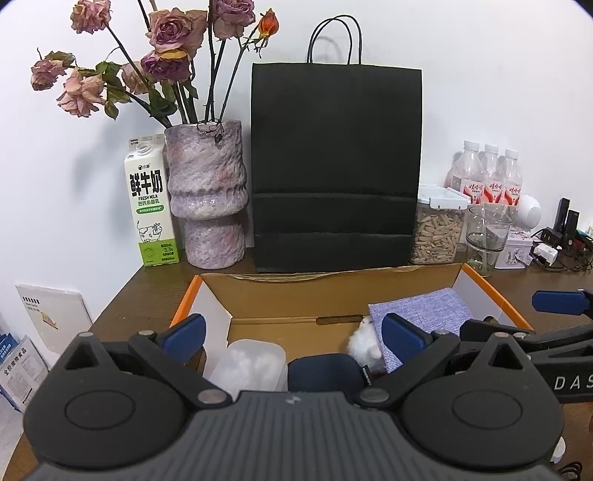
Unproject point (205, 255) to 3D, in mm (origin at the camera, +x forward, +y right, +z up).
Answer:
(446, -148, -13)

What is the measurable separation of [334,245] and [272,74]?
0.278 metres

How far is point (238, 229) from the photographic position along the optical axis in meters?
0.469

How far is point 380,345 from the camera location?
0.758 ft

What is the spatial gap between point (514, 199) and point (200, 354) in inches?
25.15

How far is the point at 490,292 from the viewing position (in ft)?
0.830

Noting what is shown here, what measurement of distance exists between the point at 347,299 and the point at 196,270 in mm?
267

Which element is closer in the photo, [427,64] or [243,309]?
[243,309]

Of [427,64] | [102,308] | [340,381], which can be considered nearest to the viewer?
[340,381]

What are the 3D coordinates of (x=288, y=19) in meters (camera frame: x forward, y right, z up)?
(0.376, -0.010, 0.417)

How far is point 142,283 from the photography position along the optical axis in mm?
414

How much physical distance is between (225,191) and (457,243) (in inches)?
16.17

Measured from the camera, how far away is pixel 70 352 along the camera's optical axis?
65 mm

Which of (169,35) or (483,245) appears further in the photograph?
(483,245)

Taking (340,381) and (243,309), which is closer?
(340,381)

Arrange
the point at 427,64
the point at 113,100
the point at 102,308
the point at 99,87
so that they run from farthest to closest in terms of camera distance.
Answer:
the point at 102,308
the point at 427,64
the point at 113,100
the point at 99,87

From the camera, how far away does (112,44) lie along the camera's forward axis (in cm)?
37.1

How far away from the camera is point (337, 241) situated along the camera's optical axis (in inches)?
17.01

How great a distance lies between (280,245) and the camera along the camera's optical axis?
436 mm

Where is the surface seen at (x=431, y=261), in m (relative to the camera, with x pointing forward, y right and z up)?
(0.459, 0.247, -0.026)

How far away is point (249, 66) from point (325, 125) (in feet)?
0.665

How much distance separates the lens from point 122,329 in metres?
0.308

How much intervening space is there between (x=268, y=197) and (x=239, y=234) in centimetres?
10.2
